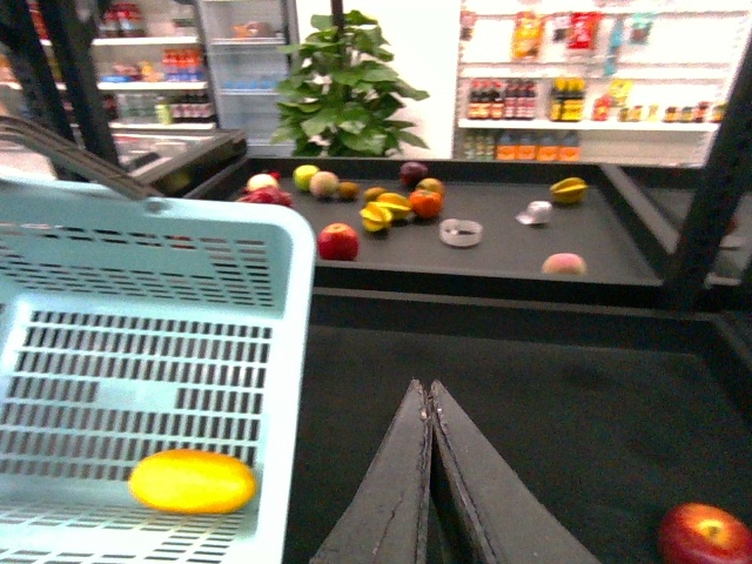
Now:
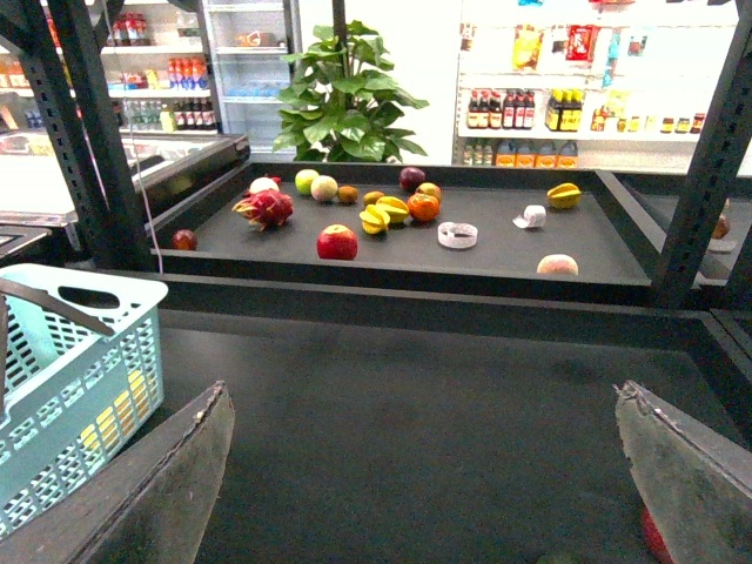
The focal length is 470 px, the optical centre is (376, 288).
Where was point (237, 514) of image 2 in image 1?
hidden
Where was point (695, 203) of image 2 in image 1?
[709, 204]
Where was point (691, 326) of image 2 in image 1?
[703, 328]
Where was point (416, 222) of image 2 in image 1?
[418, 219]
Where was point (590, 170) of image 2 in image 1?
[594, 164]
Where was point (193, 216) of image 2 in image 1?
hidden
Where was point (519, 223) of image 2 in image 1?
[524, 220]
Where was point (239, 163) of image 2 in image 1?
[236, 159]
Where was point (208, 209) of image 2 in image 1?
hidden
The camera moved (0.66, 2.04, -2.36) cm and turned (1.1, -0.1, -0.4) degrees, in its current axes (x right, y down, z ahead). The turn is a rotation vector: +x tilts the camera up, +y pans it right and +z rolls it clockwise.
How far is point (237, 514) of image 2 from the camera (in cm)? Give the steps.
In image 1: hidden, so can't triangulate
Depth ≈ 54.1 cm
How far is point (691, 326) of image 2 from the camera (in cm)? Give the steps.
In image 1: (703, 328)
Lens distortion: small
Corrected for the turn = (703, 328) rotated by (-1.1, 0.1, 0.4) degrees = (705, 339)
Parallax in x = 705 - 691 = 14 px
Pixels from centre = 705 - 376 = 329 px
Depth = (focal length * move right - pixels from centre * move ahead) / parallax = (470 * 0.66 - 329 * (-2.36)) / 14 = (310.2 - (-776.44)) / 14 = 1086.64 / 14 = 77.6 cm
